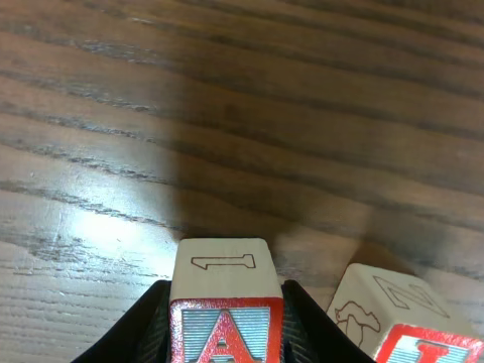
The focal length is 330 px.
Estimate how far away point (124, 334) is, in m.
0.06
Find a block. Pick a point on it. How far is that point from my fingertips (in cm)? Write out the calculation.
Where the fingertips would meet: pixel (220, 297), depth ≈ 9.5 cm
Block: pixel (226, 298), depth ≈ 8.1 cm
Ahead = object depth - fingertip depth = 8.1 - 9.5 = -1.4 cm
Right of the fingertips ≈ 0.2 cm
Down from the fingertips ≈ -0.5 cm
Total distance = sqrt(ahead^2 + right^2 + down^2) = sqrt((-1.4)^2 + 0.2^2 + (-0.5)^2) = 1.5 cm
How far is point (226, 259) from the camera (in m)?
0.10
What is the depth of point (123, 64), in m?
0.09
